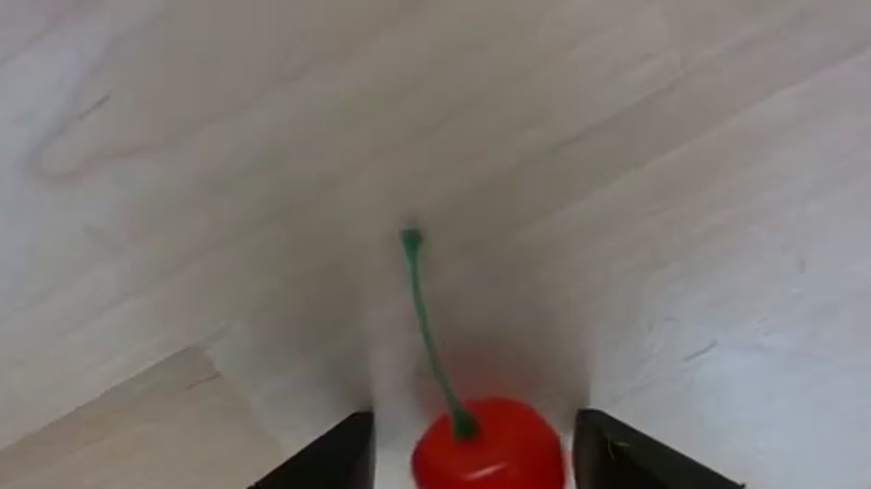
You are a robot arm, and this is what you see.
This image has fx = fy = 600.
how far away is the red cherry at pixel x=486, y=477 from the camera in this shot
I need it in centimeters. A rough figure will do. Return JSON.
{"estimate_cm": 9}
